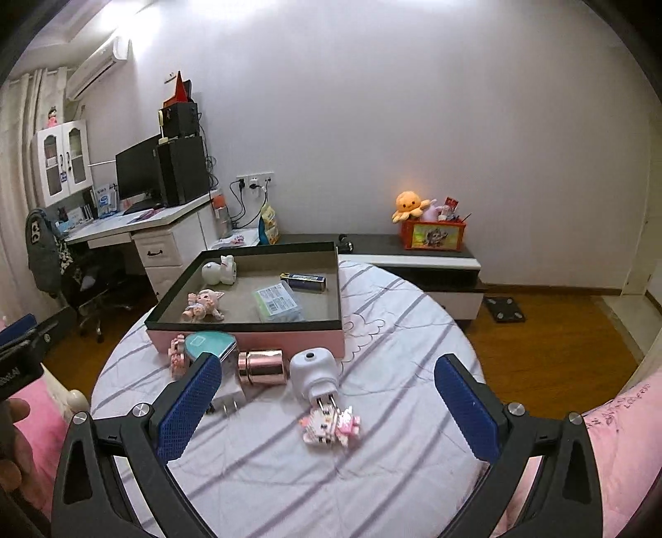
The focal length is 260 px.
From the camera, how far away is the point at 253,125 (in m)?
1.204

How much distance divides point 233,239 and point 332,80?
1.053 metres

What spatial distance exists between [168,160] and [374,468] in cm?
144.7

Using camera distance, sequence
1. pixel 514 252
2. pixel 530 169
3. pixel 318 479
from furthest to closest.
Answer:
1. pixel 514 252
2. pixel 530 169
3. pixel 318 479

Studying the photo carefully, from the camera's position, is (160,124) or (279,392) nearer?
(279,392)

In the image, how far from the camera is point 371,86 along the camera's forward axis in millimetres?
1027

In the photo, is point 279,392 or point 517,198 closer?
point 279,392

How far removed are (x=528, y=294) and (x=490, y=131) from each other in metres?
1.215

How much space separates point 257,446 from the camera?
0.207 meters

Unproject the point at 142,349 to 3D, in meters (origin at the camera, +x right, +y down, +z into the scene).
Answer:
(-0.290, 0.104, 0.317)

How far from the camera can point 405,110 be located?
3.515ft

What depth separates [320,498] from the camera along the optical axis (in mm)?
161

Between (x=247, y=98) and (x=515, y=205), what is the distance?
1726 millimetres

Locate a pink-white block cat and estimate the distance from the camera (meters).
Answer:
(331,424), 0.209 meters

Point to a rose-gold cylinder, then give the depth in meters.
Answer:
[260,366], 0.261 meters

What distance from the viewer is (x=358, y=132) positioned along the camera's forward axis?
1176 millimetres

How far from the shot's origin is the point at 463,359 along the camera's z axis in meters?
0.282

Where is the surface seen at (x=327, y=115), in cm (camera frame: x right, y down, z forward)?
(0.7, -89.2, 114.4)

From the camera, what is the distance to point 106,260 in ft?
4.411

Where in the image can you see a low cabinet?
[413,257]
